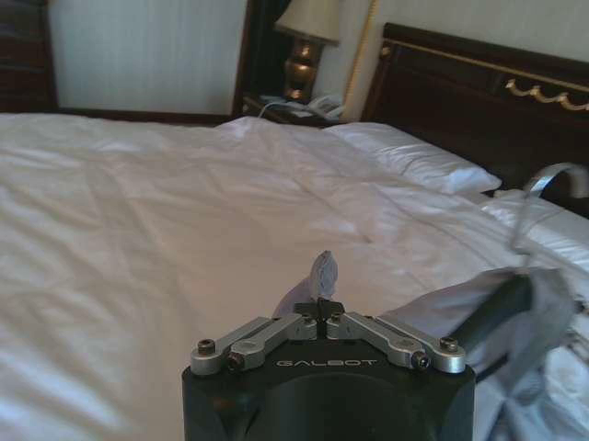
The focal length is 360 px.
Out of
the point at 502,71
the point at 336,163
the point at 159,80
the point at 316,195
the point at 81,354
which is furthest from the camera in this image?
the point at 159,80

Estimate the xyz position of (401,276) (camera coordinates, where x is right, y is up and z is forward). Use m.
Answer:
(0.258, -0.124, 0.885)

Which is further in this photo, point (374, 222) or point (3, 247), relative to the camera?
point (374, 222)

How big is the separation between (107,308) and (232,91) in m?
3.45

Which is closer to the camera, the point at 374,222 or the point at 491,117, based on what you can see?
the point at 374,222

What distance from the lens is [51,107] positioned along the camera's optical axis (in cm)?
246.1

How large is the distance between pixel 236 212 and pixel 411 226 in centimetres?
49.0

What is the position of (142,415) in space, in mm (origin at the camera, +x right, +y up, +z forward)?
(-201, -250, 470)

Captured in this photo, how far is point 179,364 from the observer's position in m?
0.54

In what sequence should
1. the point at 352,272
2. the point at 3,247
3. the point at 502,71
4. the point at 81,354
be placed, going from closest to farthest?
the point at 81,354 → the point at 3,247 → the point at 352,272 → the point at 502,71

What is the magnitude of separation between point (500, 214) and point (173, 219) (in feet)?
3.67

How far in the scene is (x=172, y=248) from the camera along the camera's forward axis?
0.78 meters

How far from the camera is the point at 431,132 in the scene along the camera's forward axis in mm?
1971

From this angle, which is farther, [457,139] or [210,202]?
[457,139]

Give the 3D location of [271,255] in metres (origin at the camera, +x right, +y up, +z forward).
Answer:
(-0.058, -0.071, 0.838)

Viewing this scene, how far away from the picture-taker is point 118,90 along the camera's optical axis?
10.094 ft

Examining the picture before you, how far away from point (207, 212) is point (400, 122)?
155.3cm

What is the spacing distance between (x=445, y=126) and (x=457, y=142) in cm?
11.2

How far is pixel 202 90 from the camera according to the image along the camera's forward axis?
350.3 cm

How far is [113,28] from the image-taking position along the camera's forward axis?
2.84 m

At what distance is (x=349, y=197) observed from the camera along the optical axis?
1126 mm

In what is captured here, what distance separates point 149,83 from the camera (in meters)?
3.19

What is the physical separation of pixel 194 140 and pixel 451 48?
135.3 centimetres
